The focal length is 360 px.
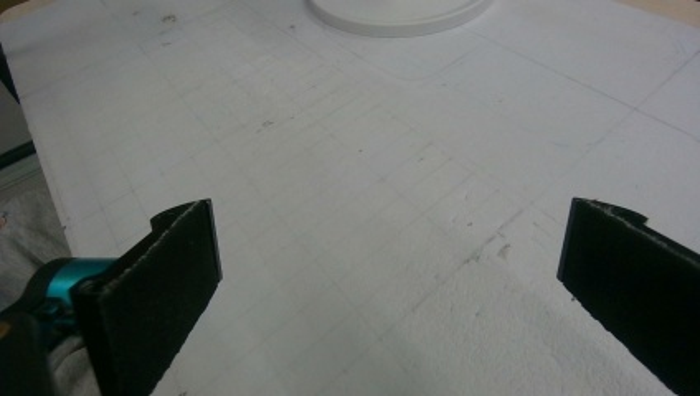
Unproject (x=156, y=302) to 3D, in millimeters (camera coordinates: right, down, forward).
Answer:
(-38, 21, 69)

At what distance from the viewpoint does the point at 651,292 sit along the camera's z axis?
6.4 cm

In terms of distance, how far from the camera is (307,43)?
353 millimetres

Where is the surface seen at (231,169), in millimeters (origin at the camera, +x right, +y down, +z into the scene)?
(-87, -21, 267)

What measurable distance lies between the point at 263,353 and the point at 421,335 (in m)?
0.084

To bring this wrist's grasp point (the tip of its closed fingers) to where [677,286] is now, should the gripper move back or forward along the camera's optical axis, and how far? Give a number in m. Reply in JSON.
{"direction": "back", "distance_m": 0.053}

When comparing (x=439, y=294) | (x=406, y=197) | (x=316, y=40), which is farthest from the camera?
(x=316, y=40)

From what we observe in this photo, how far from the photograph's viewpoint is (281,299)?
20.5cm

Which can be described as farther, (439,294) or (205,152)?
(205,152)

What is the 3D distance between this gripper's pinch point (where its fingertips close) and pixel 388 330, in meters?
0.100

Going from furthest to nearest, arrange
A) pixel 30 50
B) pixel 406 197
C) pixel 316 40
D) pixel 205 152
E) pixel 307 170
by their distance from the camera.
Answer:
pixel 30 50, pixel 316 40, pixel 205 152, pixel 307 170, pixel 406 197

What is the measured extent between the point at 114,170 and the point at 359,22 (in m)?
0.254

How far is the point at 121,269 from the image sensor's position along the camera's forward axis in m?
0.065

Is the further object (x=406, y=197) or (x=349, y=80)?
(x=349, y=80)

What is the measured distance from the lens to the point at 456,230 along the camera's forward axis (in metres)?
0.219

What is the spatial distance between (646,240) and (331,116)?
0.810 feet

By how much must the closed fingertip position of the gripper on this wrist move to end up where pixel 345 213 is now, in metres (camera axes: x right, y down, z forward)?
(-0.011, 0.004, 0.122)

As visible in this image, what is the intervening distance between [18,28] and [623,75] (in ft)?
2.121

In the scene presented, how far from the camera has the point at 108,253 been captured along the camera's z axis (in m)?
0.235

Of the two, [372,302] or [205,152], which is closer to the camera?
[372,302]

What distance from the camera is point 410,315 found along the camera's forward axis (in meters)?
0.192

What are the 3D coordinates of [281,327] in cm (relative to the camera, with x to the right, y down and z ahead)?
(-3.7, 7.1, 19.6)

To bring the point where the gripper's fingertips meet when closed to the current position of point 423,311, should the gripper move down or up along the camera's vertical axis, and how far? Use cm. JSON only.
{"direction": "down", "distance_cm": 5.5}

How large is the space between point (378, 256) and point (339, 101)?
0.145 metres

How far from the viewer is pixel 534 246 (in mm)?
208

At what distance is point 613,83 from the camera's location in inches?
10.92

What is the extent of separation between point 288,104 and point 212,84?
0.085 meters
